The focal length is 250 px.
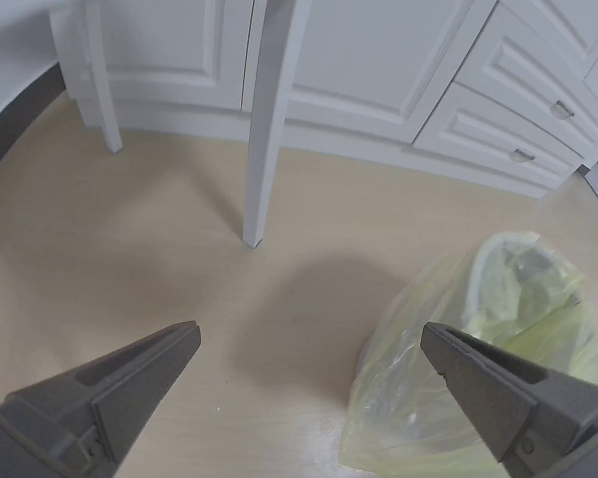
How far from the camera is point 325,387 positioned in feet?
1.035

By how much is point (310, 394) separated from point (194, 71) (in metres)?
0.553

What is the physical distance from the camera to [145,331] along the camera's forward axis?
299 mm

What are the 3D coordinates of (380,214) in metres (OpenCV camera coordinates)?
(0.174, -0.050, 0.503)

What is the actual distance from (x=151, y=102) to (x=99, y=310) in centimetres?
40.3

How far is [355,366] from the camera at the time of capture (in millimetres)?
337

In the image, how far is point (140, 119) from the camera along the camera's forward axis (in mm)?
447

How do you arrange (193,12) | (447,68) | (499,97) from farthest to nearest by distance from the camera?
(499,97), (447,68), (193,12)

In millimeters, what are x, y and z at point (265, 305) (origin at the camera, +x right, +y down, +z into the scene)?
(-50, 99, 359)

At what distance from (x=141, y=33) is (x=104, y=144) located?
26.0 centimetres

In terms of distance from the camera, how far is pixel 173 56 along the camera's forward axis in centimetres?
33.2

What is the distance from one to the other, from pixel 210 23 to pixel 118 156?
32.3cm

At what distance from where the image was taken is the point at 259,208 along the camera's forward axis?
0.313 m

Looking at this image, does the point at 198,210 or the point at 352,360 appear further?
the point at 198,210

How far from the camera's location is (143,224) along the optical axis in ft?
1.227

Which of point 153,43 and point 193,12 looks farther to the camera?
point 153,43

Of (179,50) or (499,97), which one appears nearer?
(179,50)

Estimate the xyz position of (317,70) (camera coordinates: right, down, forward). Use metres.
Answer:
(0.032, -0.302, 0.377)

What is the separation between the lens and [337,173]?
540 millimetres

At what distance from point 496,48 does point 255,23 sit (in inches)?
18.07

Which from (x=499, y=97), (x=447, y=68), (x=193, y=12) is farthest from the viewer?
(x=499, y=97)

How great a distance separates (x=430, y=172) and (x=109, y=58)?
2.668 ft

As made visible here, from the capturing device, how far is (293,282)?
388 mm
